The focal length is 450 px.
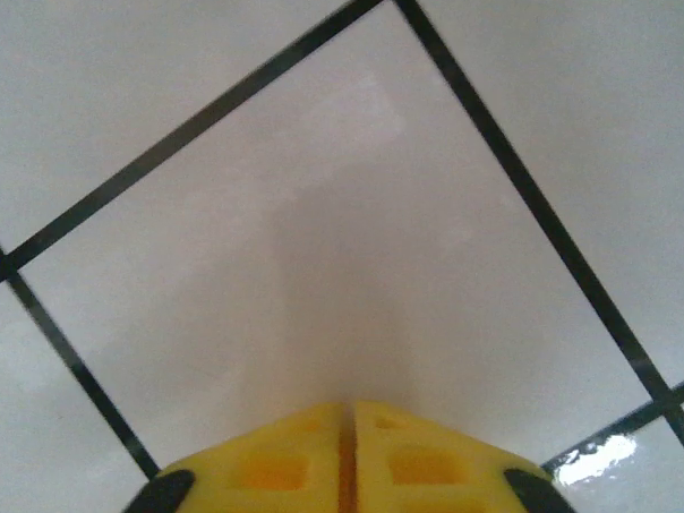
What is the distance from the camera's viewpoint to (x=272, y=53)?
8.8 centimetres

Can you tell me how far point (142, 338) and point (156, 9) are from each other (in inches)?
2.64

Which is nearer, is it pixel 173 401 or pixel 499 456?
pixel 499 456

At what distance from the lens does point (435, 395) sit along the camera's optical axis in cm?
9.2

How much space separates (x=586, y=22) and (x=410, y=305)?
64 mm

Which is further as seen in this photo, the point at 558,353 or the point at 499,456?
the point at 558,353

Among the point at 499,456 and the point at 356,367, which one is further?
the point at 356,367

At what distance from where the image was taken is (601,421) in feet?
0.298

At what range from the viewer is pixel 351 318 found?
0.092 metres

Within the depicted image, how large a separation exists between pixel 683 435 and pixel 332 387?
0.236ft

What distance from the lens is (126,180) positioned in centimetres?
9.2

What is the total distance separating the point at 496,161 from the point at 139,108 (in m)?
0.072

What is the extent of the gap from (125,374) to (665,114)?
121 mm

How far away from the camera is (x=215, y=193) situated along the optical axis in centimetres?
9.1

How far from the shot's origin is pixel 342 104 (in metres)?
0.088

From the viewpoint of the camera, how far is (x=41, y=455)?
0.321 feet

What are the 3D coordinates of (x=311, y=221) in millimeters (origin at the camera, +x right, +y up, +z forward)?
(-6, 7, 91)

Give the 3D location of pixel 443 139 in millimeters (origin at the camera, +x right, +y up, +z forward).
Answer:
(20, 23, 88)

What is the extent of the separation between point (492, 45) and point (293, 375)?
76 mm

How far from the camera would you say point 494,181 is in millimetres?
88

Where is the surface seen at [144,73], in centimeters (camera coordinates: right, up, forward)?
(-4.0, 3.7, 9.0)
